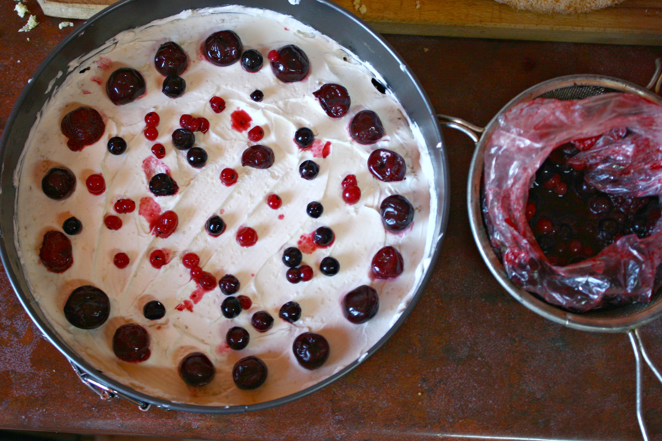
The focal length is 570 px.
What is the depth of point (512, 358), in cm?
34.4
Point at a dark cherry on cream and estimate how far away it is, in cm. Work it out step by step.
Position in the image: (87, 307)
Edge pixels: (64, 315), (108, 300)
Span in the image = sqrt((108 - 64)**2 + (315 - 300)**2) = 46 px
True span ~ 2.6 cm
Depth = focal length * true span / span in the image = 570 * 2.6 / 46 = 32.2 cm
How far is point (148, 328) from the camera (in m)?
0.330
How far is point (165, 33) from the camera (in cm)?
33.8
